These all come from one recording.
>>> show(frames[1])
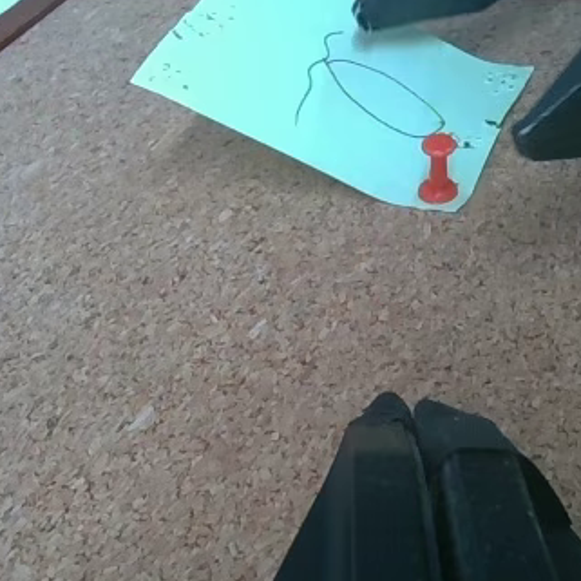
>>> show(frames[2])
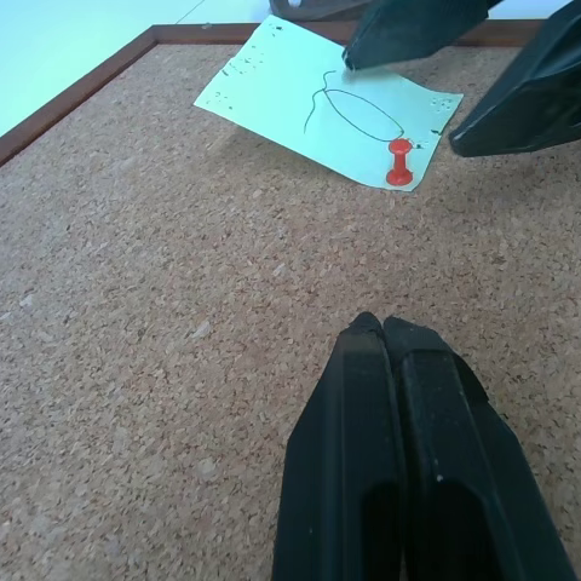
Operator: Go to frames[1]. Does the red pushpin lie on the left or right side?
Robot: right
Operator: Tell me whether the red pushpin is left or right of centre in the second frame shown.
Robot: right
